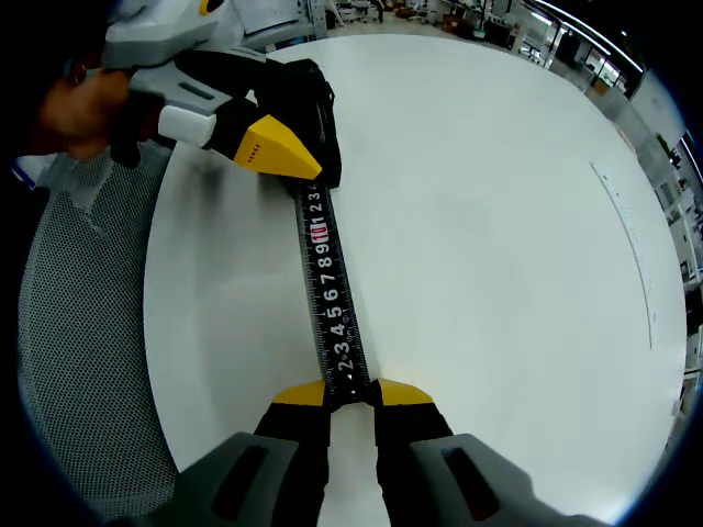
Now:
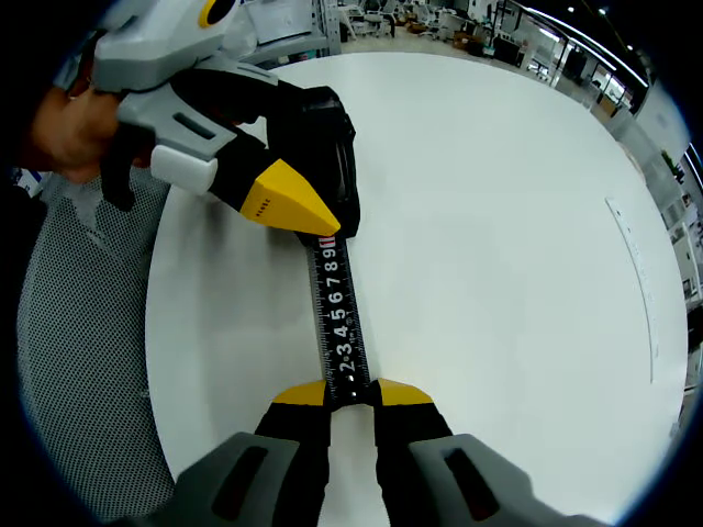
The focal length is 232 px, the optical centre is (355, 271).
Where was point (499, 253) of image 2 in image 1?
[477, 202]
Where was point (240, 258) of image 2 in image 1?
[234, 215]
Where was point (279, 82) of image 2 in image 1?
[267, 60]
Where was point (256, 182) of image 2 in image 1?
[248, 130]
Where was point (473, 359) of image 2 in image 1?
[458, 298]
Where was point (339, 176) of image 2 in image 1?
[320, 128]
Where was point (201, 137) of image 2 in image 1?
[203, 98]
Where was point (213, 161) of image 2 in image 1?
[213, 116]
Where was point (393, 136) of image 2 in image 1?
[375, 106]
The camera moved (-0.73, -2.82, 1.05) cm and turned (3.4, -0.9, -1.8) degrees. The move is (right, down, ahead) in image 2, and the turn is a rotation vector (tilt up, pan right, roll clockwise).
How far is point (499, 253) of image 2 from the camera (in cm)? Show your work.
Match in image 1: (477, 202)
Lens distortion: too large to triangulate
Depth by eye ≈ 15.0 cm
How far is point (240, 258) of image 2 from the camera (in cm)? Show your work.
Match in image 1: (234, 215)
Lens distortion: too large to triangulate
Depth by eye ≈ 15.7 cm
